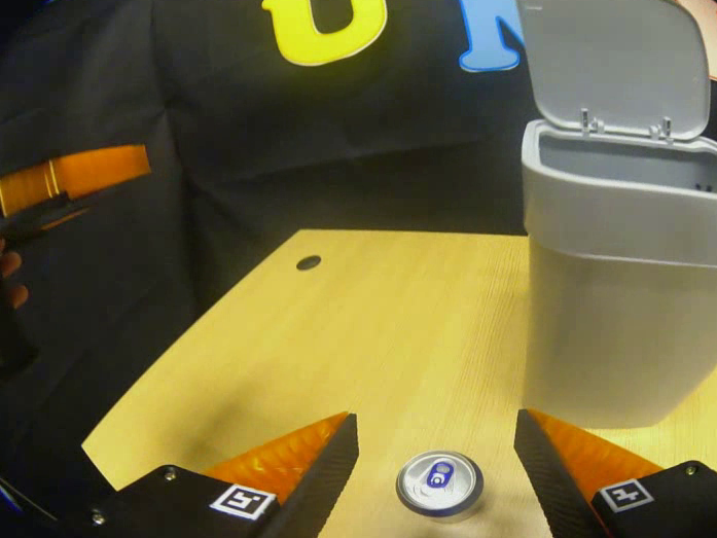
[INFO] depth margin the spot at pixel (568, 141) over the spot at pixel (670, 327): 4 inches
[INFO] point-to-point distance the spot at pixel (713, 272)–the spot at pixel (568, 141): 8 inches
[INFO] the spot at pixel (670, 122) camera depth: 7 inches
[INFO] the spot at pixel (713, 272) z-depth: 4 inches
[INFO] extra camera distance the spot at pixel (292, 302) compared to the spot at pixel (307, 395): 7 inches
[INFO] camera-to-spot at pixel (622, 364) distance: 7 inches
